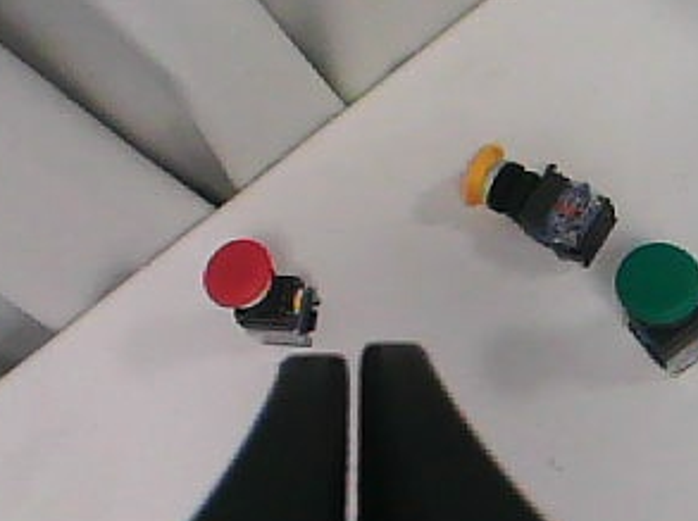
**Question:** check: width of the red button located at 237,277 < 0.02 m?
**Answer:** no

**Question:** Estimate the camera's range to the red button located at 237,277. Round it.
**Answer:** 62 cm.

